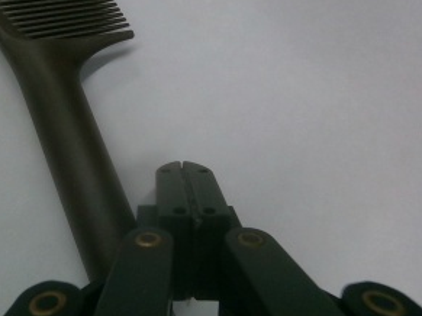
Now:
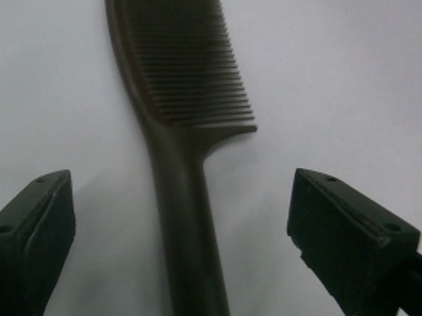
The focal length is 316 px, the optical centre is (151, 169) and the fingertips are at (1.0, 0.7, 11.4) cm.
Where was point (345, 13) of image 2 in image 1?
out of view
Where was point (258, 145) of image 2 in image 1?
[143, 62]
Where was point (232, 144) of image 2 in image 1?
[114, 60]
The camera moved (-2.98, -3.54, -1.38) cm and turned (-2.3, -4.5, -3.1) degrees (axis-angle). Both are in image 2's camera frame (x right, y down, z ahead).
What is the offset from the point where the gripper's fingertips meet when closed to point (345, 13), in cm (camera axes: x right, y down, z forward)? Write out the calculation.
In image 1: out of view, so can't triangulate
Depth ≈ 16.0 cm
Right of the camera ≈ 10.0 cm
Down from the camera ≈ -8.0 cm
From the fingertips = (right, down, depth) − fingertips = (10.0, -8.0, 16.0) − (1.0, 0.7, 11.4) = (9.0, -8.7, 4.6) cm
Between the fingers? no
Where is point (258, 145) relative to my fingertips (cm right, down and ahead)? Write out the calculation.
In image 1: (143, 62)
Lens distortion: small
With the camera's turn undone = (143, 62) rotated by (2.3, 4.5, 3.1) degrees = (174, 48)
Disparity in y = 48 − 145 = -97 px
Pixels from centre = 48 − 169 = -121 px
Depth = (focal length × move down − pixels from centre × move ahead) ÷ disparity = (316 × (-3.54) − (-121) × (-1.38)) ÷ (-97) = (-1118.64 − 166.98) ÷ (-97) = -1285.62 ÷ (-97) = 13.3 cm
Right of the camera = (x − centre x) × depth ÷ focal length = (258 − 151) × 13.3 ÷ 316 = 4.5 cm
Down from the camera = (y − centre y) × depth ÷ focal length = (145 − 169) × 13.3 ÷ 316 = -1.0 cm
From the fingertips = (right, down, depth) − fingertips = (4.5, -1.0, 13.3) − (1.0, 0.7, 11.4) = (3.5, -1.7, 1.9) cm
Between the fingers? no
